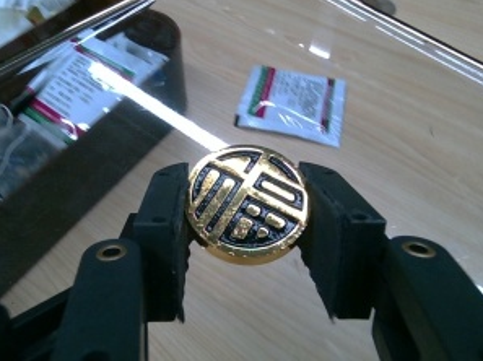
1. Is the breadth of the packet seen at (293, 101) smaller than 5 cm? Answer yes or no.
no
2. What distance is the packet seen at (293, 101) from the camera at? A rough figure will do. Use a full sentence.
From the lens, the packet seen at (293, 101) is about 11 in away.
